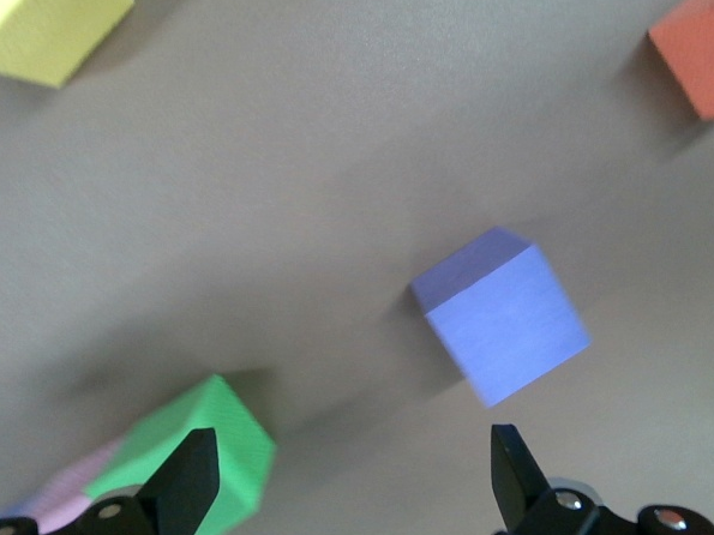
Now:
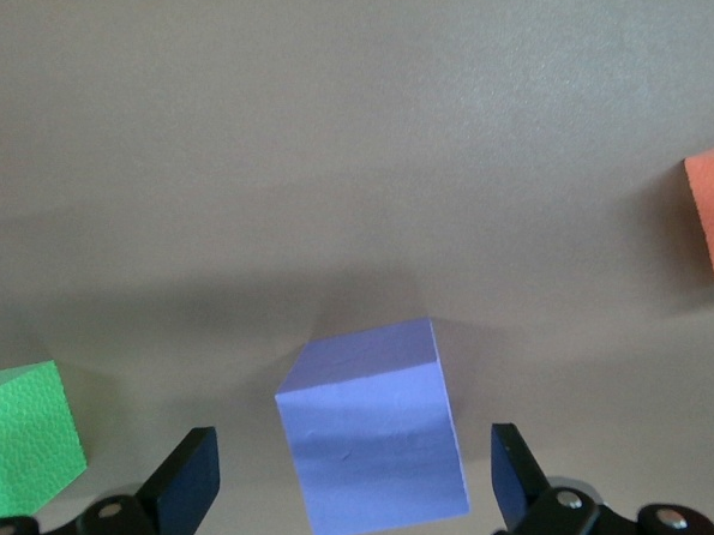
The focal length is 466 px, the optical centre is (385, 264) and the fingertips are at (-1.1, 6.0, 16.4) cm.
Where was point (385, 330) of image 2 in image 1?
[472, 245]
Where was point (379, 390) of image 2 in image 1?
[499, 281]
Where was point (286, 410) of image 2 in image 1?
[440, 321]
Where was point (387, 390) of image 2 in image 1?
[504, 279]
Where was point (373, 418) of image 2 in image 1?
[502, 302]
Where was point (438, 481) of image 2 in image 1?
[561, 331]
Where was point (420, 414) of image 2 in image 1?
[533, 287]
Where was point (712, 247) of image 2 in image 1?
[689, 92]
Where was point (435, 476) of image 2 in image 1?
[557, 329]
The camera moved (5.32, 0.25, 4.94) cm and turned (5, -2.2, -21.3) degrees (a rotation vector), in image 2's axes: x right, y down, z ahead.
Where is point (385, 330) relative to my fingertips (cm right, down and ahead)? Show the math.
Same point in image 1: (472, 245)
Lens distortion: small
Without the rotation = (472, 245) rotated by (-5, 2.2, 21.3) degrees = (484, 321)
Parallax in x = 484 - 385 = 99 px
Pixels from centre = 484 - 385 = 99 px
Depth = (focal length * move right - pixels from centre * move ahead) / parallax = (466 * 5.32 - 99 * 4.94) / 99 = (2479.12 - 489.06) / 99 = 1990.06 / 99 = 20.1 cm
Right of the camera = (x - centre x) * depth / focal length = (385 - 385) * 20.1 / 466 = 0.0 cm
Down from the camera = (y - centre y) * depth / focal length = (330 - 264) * 20.1 / 466 = 2.8 cm
From the fingertips = (right, down, depth) - fingertips = (0.0, 2.8, 20.1) - (-1.1, 6.0, 16.4) = (1.1, -3.2, 3.7) cm
Between the fingers? no
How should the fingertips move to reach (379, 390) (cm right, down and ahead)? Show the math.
Same point in image 1: (499, 281)
Lens distortion: small
Without the rotation = (499, 281) rotated by (-5, 2.2, 21.3) degrees = (497, 366)
Parallax in x = 497 - 379 = 118 px
Pixels from centre = 497 - 385 = 112 px
Depth = (focal length * move right - pixels from centre * move ahead) / parallax = (466 * 5.32 - 112 * 4.94) / 118 = (2479.12 - 553.28) / 118 = 1925.84 / 118 = 16.3 cm
Right of the camera = (x - centre x) * depth / focal length = (379 - 385) * 16.3 / 466 = -0.2 cm
Down from the camera = (y - centre y) * depth / focal length = (390 - 264) * 16.3 / 466 = 4.4 cm
From the fingertips = (right, down, depth) - fingertips = (-0.2, 4.4, 16.3) - (-1.1, 6.0, 16.4) = (0.9, -1.6, -0.1) cm
Between the fingers? maybe
